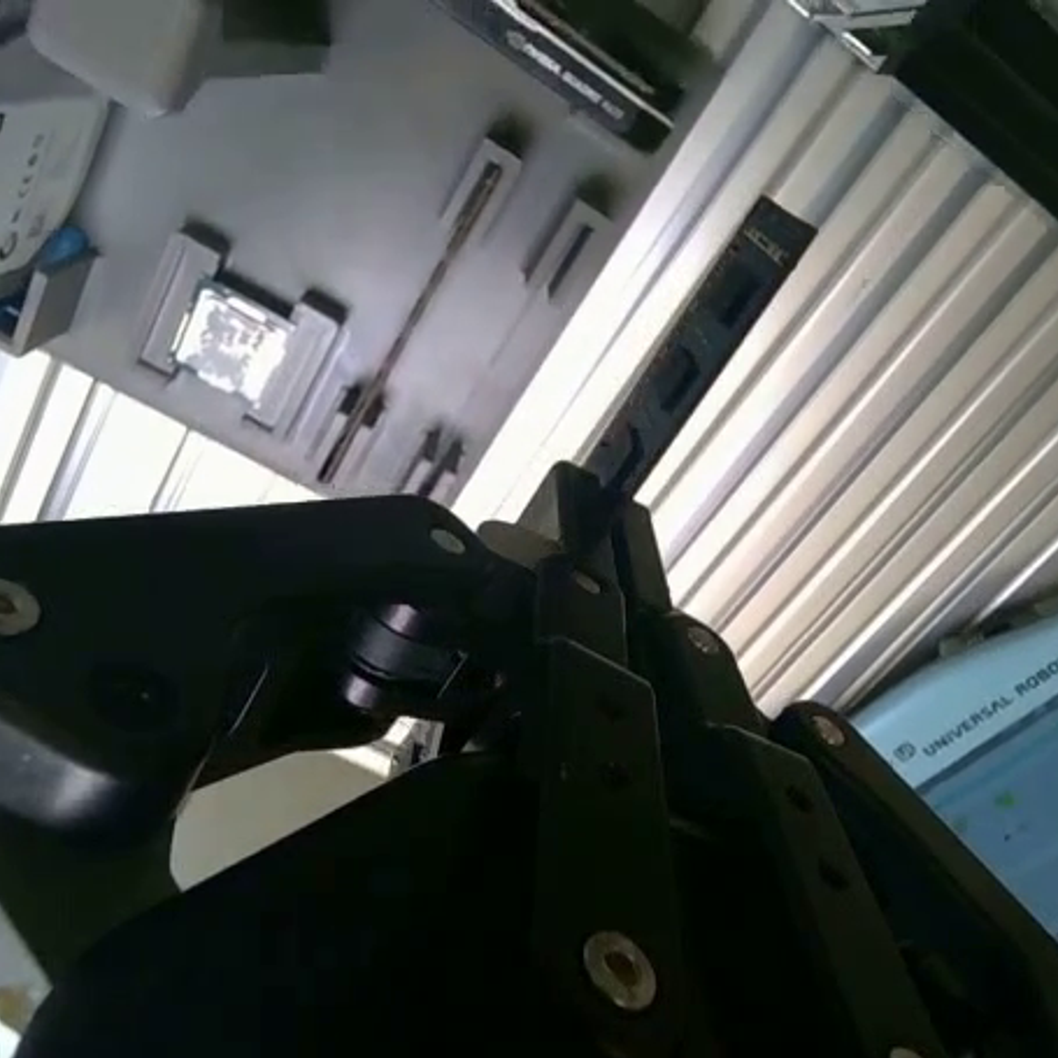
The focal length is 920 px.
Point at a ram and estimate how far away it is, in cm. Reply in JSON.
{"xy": [710, 326], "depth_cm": 13.9}
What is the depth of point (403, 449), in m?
0.367
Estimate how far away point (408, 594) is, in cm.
10.3
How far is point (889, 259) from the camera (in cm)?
34.1
